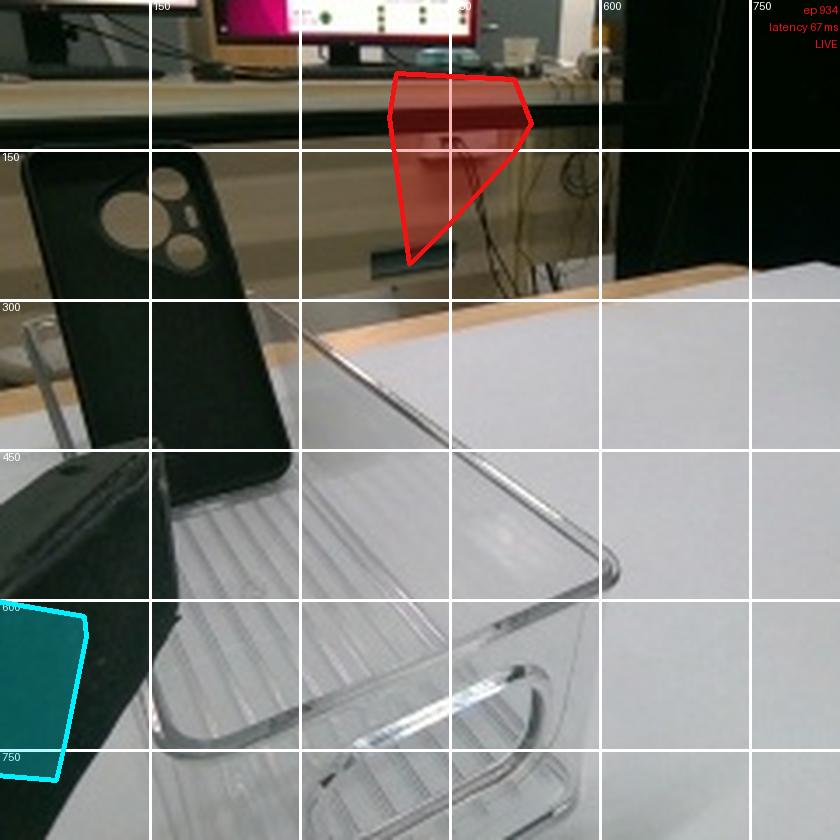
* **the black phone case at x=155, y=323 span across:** 79 millimetres.
